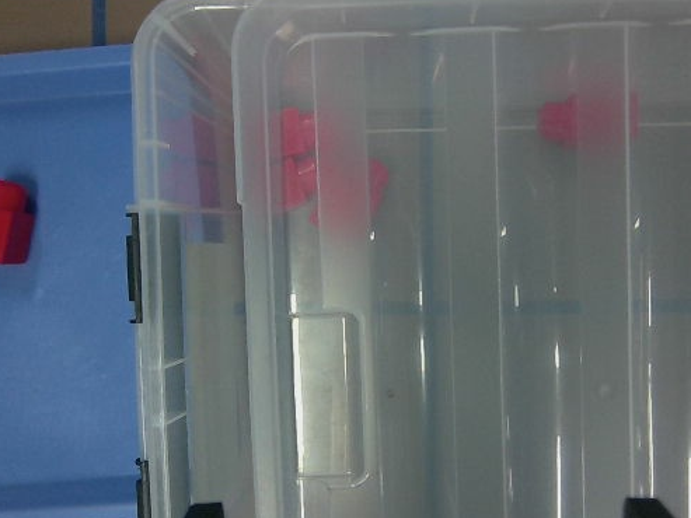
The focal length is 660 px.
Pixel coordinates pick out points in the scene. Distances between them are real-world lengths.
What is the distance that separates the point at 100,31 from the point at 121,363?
24.4 cm

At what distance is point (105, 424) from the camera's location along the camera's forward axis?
503mm

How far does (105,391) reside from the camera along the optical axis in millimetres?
501

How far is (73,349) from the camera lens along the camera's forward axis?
0.50 m

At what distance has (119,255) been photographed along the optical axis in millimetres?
494

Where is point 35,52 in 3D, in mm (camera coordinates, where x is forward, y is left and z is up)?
(473, 217, 145)

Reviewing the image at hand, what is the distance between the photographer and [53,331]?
500 mm

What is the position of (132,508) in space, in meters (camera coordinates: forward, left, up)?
(0.480, 0.155, -0.182)

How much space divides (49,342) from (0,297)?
49mm

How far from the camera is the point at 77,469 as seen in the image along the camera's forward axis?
50.7 cm

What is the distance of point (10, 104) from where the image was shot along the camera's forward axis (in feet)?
1.61

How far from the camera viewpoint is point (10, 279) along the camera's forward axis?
19.65 inches

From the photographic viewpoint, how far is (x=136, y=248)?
12.53 inches

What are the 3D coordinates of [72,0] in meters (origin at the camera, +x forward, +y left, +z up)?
(0.484, 0.195, 0.185)

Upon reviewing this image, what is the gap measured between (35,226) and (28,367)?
4.20 inches

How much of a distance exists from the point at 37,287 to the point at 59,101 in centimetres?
13.8

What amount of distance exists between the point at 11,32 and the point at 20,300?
0.638ft
